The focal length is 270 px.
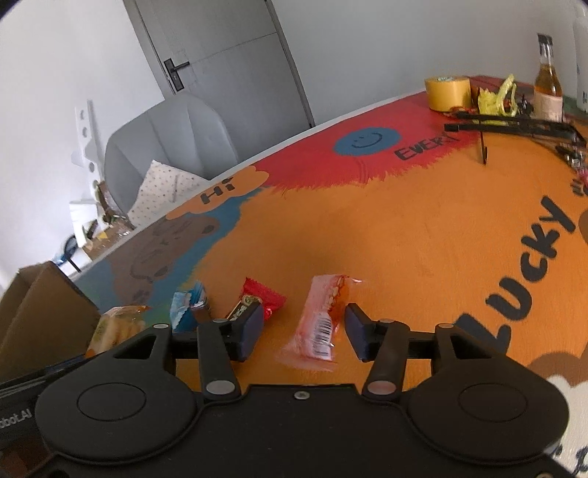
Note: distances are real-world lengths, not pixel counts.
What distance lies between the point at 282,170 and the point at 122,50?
1701 millimetres

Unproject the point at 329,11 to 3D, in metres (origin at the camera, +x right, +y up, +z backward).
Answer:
(0.133, 1.104, -0.958)

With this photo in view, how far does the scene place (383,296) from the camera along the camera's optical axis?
0.172m

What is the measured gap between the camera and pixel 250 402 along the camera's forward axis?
0.170 ft

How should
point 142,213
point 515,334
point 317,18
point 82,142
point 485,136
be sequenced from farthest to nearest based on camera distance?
point 82,142
point 317,18
point 142,213
point 485,136
point 515,334

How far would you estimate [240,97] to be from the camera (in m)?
1.616

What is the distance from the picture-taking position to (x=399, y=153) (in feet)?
0.989

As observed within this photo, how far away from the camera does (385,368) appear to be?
2.55 inches

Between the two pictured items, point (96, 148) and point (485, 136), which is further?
point (96, 148)

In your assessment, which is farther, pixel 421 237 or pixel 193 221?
pixel 193 221

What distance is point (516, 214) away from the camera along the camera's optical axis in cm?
17.7

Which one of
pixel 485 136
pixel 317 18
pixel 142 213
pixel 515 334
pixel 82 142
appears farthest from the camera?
pixel 82 142

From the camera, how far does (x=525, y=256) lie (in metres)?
0.149

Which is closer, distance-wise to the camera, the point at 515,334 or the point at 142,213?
the point at 515,334

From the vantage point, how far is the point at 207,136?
847 mm

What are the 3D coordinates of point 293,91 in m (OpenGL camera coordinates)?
(-0.060, 1.074, -1.736)

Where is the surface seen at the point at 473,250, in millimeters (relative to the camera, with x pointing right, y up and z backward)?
(125, -6, -171)

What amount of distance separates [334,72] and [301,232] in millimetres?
1396

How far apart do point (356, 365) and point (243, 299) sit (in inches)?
3.49

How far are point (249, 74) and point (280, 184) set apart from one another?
1.639m

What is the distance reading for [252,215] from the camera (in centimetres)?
29.9

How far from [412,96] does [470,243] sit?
0.422 m

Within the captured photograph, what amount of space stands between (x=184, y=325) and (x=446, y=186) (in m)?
0.248
